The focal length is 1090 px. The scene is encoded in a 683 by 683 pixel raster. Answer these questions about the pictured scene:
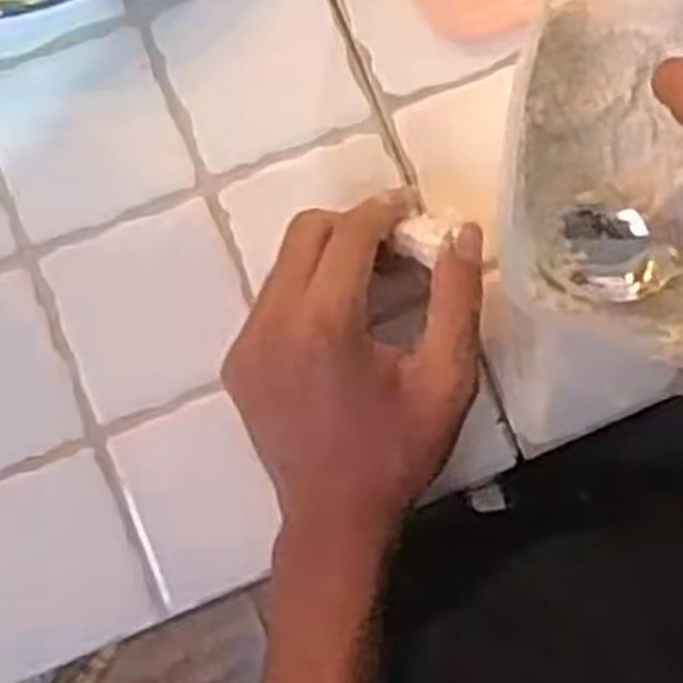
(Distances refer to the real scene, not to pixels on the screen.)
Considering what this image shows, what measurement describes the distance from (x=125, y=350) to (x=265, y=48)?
0.147 metres

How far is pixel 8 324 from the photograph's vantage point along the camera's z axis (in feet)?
1.563

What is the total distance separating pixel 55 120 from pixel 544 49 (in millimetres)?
218

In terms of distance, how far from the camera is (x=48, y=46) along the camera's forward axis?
47.9 cm

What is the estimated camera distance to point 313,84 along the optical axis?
48.1cm

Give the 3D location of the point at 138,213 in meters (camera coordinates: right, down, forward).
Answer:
(-0.089, -0.057, 0.482)

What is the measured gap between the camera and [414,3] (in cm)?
47.7

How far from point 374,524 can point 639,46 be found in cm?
23.9

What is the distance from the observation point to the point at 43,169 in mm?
480

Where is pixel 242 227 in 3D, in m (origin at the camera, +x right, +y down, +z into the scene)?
(-0.044, -0.051, 0.482)

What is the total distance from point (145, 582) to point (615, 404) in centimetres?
21.7

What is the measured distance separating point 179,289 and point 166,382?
41 mm

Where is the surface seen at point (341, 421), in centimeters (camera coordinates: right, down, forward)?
(0.0, 2.9, 42.4)

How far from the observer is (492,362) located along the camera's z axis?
481mm

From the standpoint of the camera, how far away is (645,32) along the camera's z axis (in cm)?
47.1

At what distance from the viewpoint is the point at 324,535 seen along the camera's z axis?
0.430m

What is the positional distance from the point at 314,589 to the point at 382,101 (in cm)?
20.9

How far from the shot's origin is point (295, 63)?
0.481 metres
